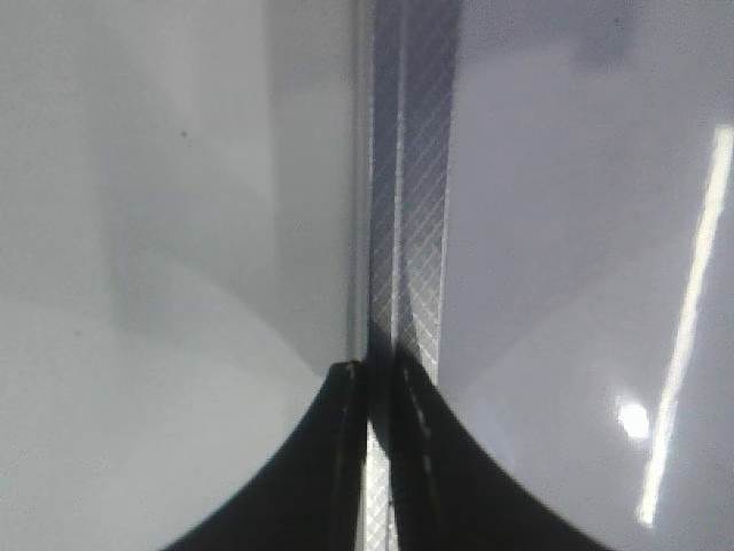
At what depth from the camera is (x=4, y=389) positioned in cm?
15.4

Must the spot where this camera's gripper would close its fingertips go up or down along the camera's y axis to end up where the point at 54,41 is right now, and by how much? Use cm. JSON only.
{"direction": "up", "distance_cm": 8.2}

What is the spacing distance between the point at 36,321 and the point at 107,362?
0.020 m

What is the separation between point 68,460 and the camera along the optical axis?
0.530 ft

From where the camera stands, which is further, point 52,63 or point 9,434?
point 9,434

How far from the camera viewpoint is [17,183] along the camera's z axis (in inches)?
5.34

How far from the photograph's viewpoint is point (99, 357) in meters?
0.152

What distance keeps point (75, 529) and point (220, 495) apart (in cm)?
4.3

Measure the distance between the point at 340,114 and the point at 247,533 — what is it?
102mm

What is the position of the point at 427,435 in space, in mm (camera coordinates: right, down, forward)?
(9, 28, 88)

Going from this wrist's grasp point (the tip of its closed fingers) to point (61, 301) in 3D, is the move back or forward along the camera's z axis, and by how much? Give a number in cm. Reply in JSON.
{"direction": "forward", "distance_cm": 2.5}

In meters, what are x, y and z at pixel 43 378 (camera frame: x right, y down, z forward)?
(-0.086, 0.032, 0.151)

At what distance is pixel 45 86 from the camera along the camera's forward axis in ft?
0.416

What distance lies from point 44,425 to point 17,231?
5.5cm

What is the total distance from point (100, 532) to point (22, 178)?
0.109 meters

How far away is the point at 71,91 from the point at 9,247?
43mm

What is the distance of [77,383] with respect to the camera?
0.154 m

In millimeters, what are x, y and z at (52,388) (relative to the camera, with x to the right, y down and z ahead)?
(-85, 35, 153)

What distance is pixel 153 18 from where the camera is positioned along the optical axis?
126 mm

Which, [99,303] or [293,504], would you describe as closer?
[293,504]

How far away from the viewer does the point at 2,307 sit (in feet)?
0.479

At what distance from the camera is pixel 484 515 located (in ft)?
0.222

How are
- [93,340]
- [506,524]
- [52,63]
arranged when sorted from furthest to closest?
[93,340]
[52,63]
[506,524]

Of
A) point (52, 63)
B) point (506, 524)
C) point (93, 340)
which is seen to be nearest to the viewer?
point (506, 524)

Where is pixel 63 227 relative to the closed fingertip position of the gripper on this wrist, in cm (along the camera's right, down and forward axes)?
(-7.7, -4.2, 1.9)

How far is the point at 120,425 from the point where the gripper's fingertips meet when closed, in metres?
0.084

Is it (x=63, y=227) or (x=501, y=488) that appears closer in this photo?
(x=501, y=488)
